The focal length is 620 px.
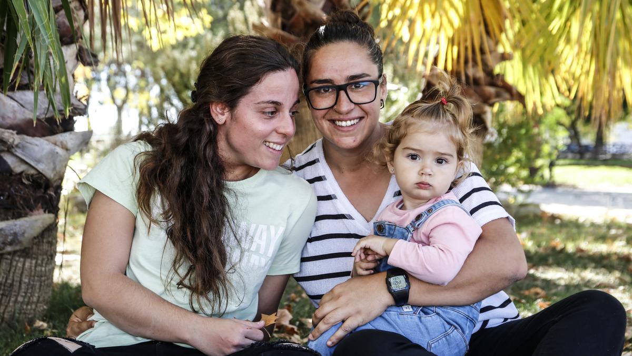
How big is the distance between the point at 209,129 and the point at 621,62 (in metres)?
4.29

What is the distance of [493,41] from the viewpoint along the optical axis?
5.23 metres

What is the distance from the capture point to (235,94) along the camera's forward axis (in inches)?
96.0

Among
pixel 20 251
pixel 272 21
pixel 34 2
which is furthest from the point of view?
pixel 272 21

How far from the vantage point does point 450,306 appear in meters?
2.31

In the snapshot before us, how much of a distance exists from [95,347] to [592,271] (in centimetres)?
524

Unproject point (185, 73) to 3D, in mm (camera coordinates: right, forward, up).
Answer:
(-2497, 11766, 1999)

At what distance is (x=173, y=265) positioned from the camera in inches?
92.9

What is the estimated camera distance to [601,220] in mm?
10281

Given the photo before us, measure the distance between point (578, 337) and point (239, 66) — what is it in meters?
1.57

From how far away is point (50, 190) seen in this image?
11.2 feet

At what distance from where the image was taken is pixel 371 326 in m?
2.30

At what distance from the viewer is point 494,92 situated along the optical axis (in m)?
5.38

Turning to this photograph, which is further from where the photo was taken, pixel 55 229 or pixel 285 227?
pixel 55 229

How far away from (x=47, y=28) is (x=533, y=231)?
7514 millimetres

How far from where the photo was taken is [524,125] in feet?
33.2

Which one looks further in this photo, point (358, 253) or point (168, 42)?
point (168, 42)

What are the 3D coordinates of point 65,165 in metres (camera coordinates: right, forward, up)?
(-1.39, 3.42, 0.07)

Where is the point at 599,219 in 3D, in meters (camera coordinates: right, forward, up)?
(4.77, 10.38, -0.70)

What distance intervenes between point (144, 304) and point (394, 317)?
3.02 ft

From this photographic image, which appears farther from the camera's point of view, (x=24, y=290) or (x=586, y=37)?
(x=586, y=37)

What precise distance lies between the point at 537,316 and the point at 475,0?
2739 mm

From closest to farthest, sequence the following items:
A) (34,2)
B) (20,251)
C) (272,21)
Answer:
1. (34,2)
2. (20,251)
3. (272,21)
